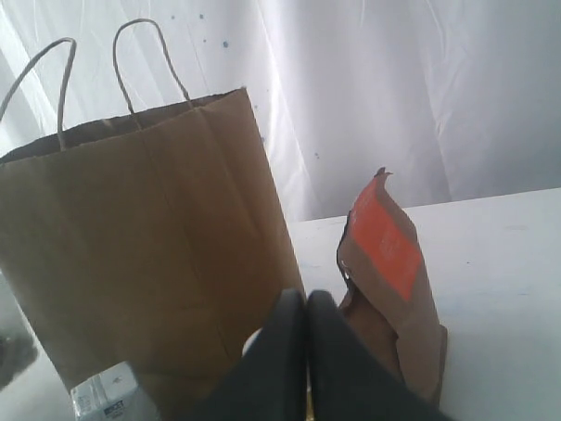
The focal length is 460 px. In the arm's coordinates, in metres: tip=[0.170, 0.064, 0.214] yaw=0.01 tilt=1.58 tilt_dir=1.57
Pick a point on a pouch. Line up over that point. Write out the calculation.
Pouch: at (394, 279)
Going straight down, the gripper lands: below the image
Offset right in the image ≈ 0.054 m
Offset up in the image ≈ 0.202 m
Image right, in the arm's axes = (cos(yaw), sin(yaw)) = (cos(0.01), sin(0.01)) = (1.000, 0.010)
Image up, in the arm's axes = (-sin(yaw), cos(yaw)) = (-0.010, 1.000)
Move = offset right × image right + offset up × image up = 0.054 × (1.000, 0.010) + 0.202 × (-0.010, 1.000) = (0.052, 0.203) m
New position = tip + move = (0.170, 0.064) + (0.052, 0.203) = (0.222, 0.267) m
Distance to move = √(0.052² + 0.203²) = 0.210 m
Lined up to begin with (within 0.02 m)? 0.210 ≥ 0.02, so no
